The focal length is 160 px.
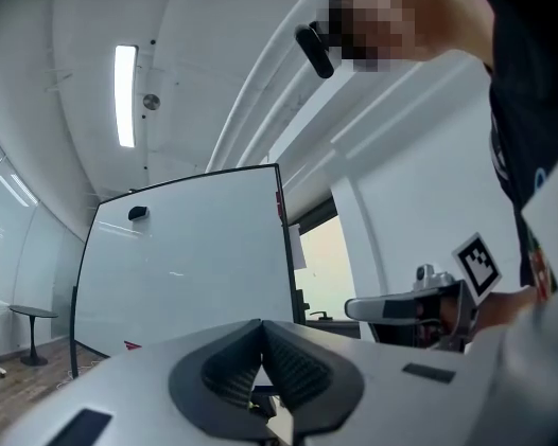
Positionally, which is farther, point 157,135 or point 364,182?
point 157,135

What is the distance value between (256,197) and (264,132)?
493 mm

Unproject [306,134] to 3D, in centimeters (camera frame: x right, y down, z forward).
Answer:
(17.7, -56.5, 96.3)

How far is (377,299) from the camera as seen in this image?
15.1cm

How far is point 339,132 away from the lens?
0.875 metres

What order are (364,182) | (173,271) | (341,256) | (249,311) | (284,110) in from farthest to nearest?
(341,256)
(284,110)
(364,182)
(173,271)
(249,311)

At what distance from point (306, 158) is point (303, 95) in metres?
0.427

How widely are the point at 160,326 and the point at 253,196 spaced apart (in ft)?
2.156

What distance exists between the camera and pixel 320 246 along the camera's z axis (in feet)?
3.938

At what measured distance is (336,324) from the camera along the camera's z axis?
0.939m

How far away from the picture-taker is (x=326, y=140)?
37.89 inches

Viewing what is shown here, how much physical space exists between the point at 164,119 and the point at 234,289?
257.7cm

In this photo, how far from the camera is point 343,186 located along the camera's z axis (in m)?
0.756

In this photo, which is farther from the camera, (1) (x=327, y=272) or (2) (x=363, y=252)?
(1) (x=327, y=272)

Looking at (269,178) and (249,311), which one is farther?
(269,178)

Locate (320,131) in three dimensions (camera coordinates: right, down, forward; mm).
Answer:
(270, -577, 952)

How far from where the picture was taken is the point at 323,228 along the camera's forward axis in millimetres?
1214

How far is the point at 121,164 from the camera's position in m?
2.129

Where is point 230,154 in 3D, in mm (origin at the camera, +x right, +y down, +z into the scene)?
(-336, -502, 1083)

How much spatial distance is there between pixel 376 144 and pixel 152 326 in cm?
125.7

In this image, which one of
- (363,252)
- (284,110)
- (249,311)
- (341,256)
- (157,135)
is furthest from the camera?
(157,135)

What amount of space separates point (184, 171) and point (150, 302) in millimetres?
2797

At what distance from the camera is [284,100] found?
2.464ft
